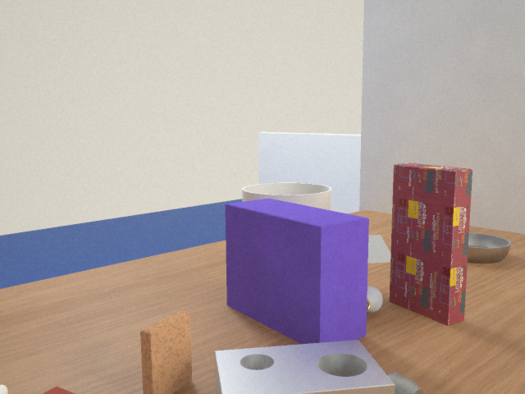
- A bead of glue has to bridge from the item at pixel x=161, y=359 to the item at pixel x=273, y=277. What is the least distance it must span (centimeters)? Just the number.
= 9.9
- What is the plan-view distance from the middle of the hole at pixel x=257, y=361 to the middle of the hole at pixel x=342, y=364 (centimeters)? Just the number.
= 5.4
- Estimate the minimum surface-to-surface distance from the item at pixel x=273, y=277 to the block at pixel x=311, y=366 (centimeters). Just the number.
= 3.9
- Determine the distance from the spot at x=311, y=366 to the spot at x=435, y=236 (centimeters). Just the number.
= 19.3
